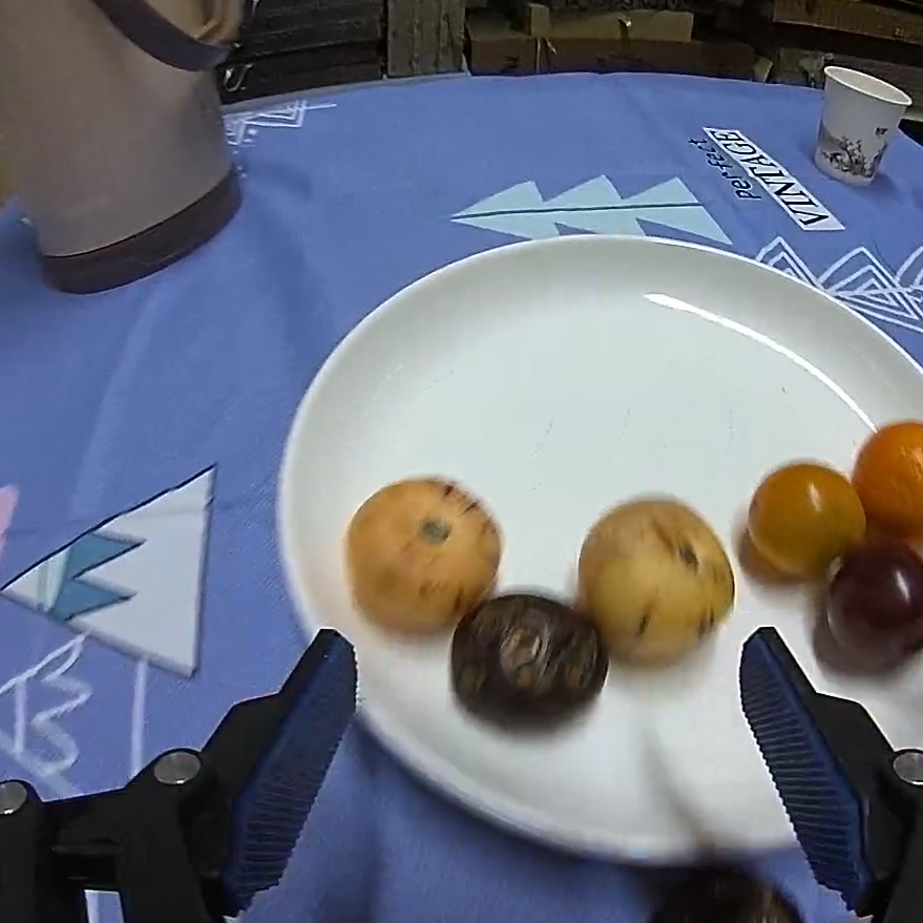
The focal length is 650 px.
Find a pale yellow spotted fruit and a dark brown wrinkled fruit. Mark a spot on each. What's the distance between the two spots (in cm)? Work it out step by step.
Pale yellow spotted fruit: pixel (656, 579), depth ≈ 16.9 cm
Dark brown wrinkled fruit: pixel (530, 657), depth ≈ 16.6 cm
Offset across the image ≈ 3.9 cm
Depth offset = 16.9 - 16.6 = 0.3 cm
Total distance = √(offset across the image² + depth offset²) = √(3.9² + 0.3²) = 3.9 cm
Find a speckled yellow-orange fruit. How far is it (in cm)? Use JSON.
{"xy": [422, 553], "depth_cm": 17.6}
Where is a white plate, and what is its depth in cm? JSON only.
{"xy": [652, 385], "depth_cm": 26.8}
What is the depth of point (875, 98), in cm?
37.4
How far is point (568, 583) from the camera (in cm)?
21.0
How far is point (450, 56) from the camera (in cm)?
113.4
